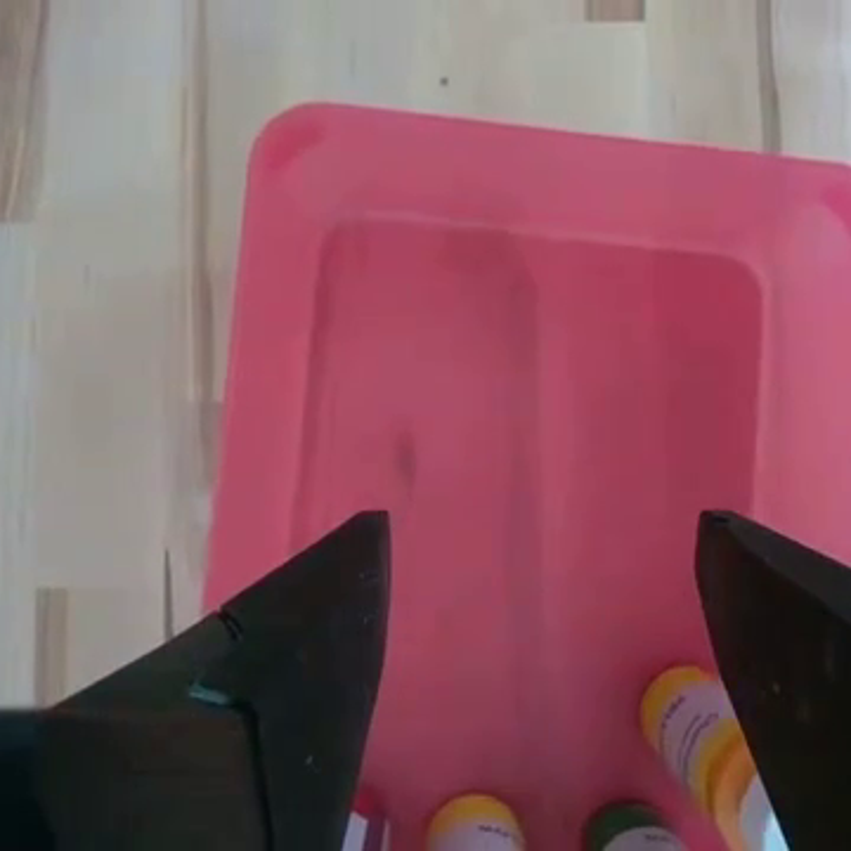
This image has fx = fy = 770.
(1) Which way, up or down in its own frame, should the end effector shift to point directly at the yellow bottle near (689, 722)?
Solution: down
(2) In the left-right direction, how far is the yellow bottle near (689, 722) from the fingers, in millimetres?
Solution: right 51
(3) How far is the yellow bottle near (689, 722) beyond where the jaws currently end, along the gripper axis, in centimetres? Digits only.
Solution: 9.3
